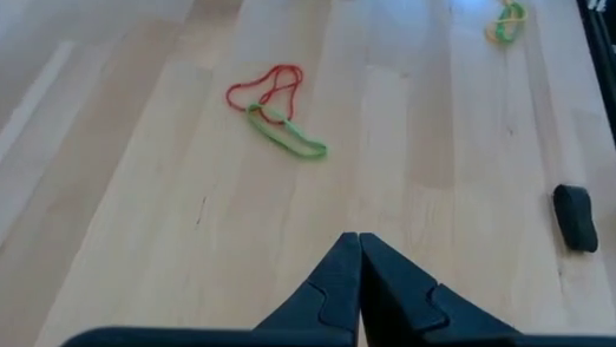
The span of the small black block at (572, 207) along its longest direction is 5.9 cm.
